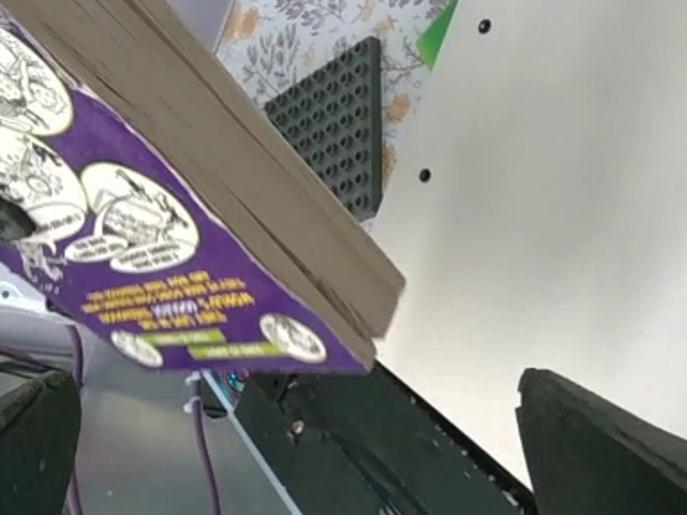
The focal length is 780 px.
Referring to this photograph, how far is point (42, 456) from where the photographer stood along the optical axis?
125 millimetres

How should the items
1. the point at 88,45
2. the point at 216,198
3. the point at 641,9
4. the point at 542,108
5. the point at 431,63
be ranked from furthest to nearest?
the point at 431,63, the point at 542,108, the point at 641,9, the point at 216,198, the point at 88,45

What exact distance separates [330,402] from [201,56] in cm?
35.1

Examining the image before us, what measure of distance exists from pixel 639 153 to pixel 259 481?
352 mm

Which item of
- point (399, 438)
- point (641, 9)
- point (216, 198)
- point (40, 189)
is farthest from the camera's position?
point (399, 438)

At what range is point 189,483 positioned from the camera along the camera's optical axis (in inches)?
25.25

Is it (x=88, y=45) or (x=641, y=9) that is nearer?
(x=88, y=45)

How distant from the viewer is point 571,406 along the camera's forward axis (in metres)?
0.122

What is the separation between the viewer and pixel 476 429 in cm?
40.3

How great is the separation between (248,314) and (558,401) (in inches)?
4.98

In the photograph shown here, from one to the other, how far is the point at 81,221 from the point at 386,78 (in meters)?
0.340

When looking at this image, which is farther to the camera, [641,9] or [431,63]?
[431,63]

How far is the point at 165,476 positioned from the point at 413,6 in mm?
440

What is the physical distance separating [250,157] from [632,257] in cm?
21.5

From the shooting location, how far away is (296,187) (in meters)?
0.219

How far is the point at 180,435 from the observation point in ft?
2.188

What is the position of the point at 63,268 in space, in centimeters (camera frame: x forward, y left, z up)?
(25.9, 9.6, -0.4)

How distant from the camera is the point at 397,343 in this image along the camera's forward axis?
0.453 metres

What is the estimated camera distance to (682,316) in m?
0.335

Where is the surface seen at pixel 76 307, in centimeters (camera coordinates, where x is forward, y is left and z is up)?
(28.5, 10.0, -1.9)

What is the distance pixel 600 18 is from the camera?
38.1cm

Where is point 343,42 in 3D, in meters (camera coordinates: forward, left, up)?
(0.581, 0.001, 0.158)

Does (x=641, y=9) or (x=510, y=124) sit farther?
(x=510, y=124)
